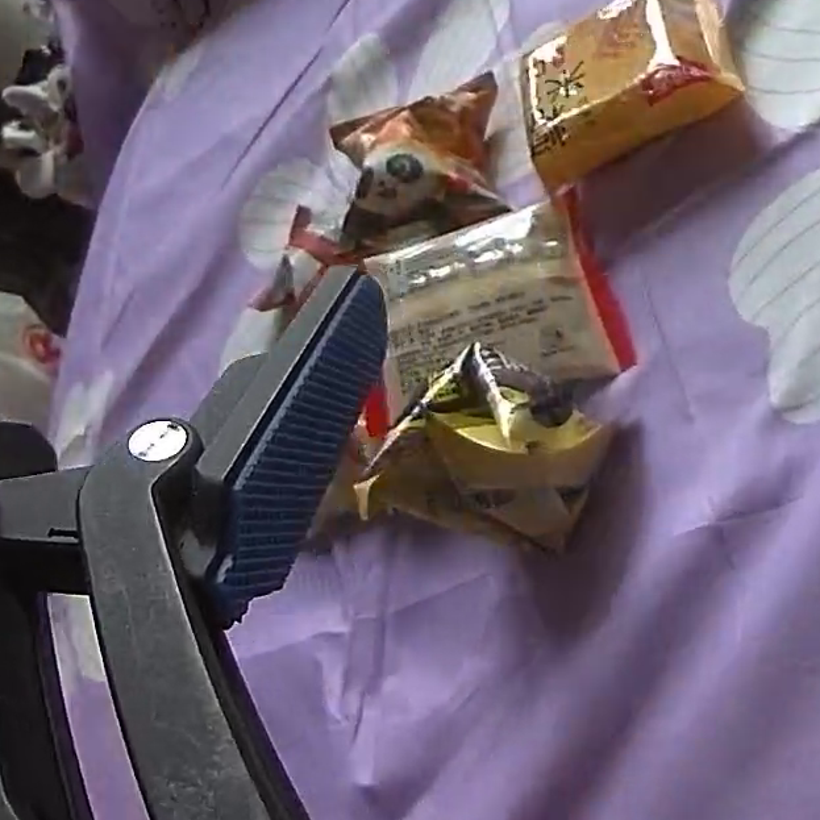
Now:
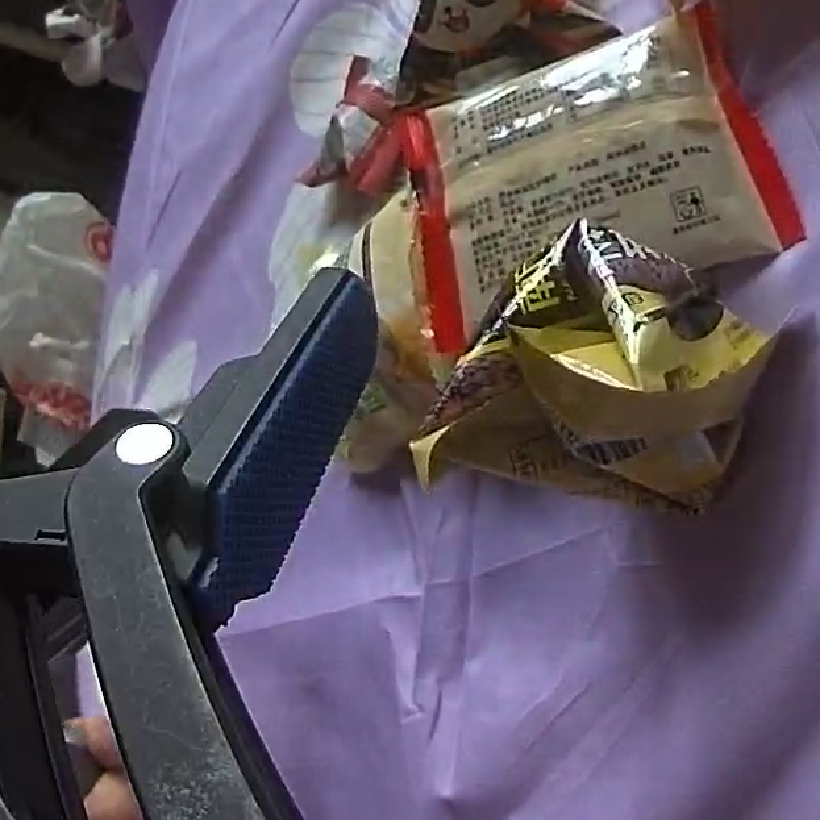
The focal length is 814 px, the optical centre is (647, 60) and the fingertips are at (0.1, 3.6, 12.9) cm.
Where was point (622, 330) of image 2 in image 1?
[500, 415]
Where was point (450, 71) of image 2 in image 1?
[383, 229]
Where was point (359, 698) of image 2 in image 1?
[294, 715]
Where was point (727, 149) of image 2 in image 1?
[584, 298]
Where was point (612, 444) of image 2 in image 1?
[492, 492]
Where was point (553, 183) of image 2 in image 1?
[456, 317]
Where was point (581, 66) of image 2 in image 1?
[479, 233]
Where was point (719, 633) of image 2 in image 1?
[572, 642]
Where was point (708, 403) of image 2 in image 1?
[558, 467]
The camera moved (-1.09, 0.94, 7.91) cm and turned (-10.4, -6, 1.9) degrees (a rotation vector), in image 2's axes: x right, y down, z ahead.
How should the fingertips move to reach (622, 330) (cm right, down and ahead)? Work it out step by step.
In image 1: (500, 415)
Lens distortion: too large to triangulate
Depth by eye ≈ 14.6 cm
Right of the camera ≈ -0.5 cm
Down from the camera ≈ 5.1 cm
From the fingertips = (right, down, depth) - fingertips = (-0.5, 5.1, 14.6) - (0.1, 3.6, 12.9) = (-0.6, 1.5, 1.7) cm
Would closing now pinch that exact spot? maybe
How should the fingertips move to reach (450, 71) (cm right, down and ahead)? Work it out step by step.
In image 1: (383, 229)
Lens distortion: too large to triangulate
Depth by eye ≈ 24.0 cm
Right of the camera = (x - centre x) * depth / focal length = (450 - 647) * 24.0 / 814 = -5.8 cm
Down from the camera = (y - centre y) * depth / focal length = (71 - 60) * 24.0 / 814 = 0.3 cm
From the fingertips = (right, down, depth) - fingertips = (-5.8, 0.3, 24.0) - (0.1, 3.6, 12.9) = (-5.9, -3.3, 11.1) cm
Would closing now pinch that exact spot? no
